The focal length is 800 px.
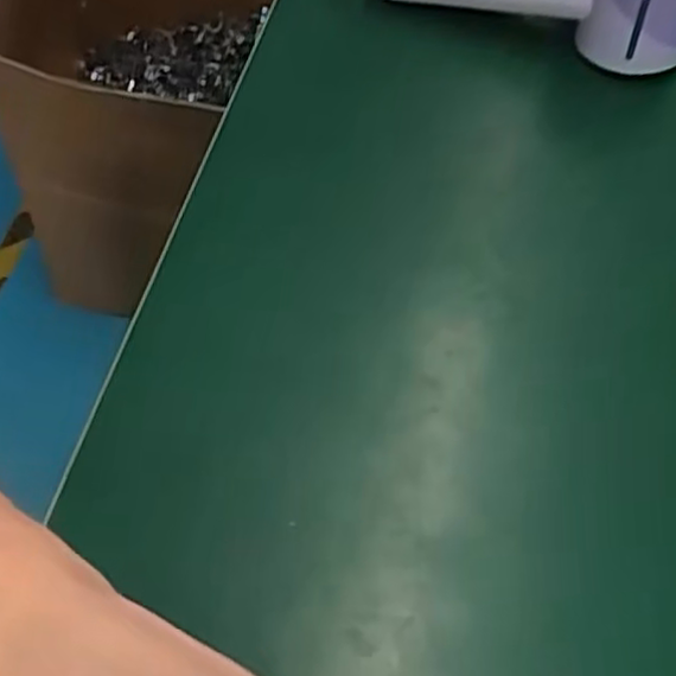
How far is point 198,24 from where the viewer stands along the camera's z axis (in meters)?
1.231

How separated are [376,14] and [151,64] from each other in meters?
0.805

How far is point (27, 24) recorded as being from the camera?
1.267 metres

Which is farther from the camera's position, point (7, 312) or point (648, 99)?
point (7, 312)

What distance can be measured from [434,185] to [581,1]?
154mm

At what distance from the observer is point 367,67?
0.509m

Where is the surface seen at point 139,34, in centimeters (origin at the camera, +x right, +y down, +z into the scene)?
(-30.9, -46.8, 124.0)

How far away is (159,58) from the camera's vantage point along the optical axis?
47.56 inches

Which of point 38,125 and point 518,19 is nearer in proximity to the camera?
point 518,19

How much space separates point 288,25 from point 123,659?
42.6cm

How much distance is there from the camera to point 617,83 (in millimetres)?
511

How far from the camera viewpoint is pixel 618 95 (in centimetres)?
51.6

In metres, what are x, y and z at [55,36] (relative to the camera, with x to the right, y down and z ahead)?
(-0.458, -0.487, 1.282)

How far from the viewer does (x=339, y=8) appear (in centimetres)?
48.5

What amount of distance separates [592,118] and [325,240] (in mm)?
207

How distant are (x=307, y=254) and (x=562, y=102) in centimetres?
21.3

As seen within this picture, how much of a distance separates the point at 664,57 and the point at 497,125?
0.108 meters

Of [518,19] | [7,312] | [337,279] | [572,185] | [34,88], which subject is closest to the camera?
[518,19]

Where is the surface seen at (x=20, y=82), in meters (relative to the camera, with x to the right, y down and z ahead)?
(-0.322, -0.259, 0.801)

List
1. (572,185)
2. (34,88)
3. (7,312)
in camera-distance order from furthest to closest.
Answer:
(7,312) > (34,88) > (572,185)

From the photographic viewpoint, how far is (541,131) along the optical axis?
0.539 meters

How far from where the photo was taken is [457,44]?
49.7 cm

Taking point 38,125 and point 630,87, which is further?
point 38,125
